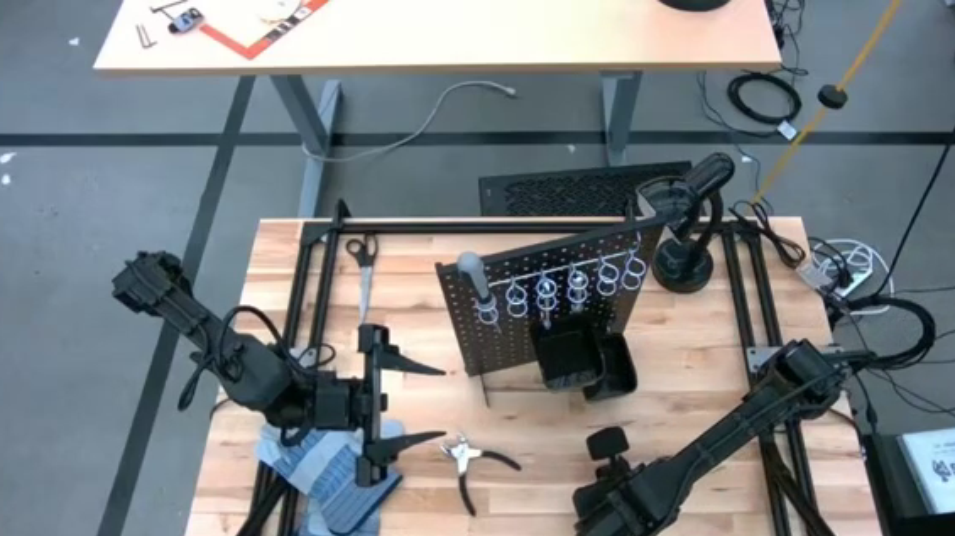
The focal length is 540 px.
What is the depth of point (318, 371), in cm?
55.5
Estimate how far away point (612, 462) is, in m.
0.859
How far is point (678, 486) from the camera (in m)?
0.666
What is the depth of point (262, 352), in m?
0.554
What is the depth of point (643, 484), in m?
0.682
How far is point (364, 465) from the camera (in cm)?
58.3
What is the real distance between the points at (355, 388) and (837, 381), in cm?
56.6
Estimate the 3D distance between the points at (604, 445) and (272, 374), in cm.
51.8
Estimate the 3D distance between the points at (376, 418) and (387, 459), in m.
0.047
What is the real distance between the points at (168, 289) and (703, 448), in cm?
69.4
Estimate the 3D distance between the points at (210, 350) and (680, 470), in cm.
59.3
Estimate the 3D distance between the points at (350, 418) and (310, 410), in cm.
4.9
